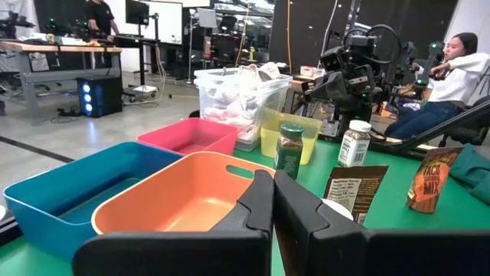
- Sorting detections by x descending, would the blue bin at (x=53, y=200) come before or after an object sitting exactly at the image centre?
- After
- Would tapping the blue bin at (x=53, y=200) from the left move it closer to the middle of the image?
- Yes
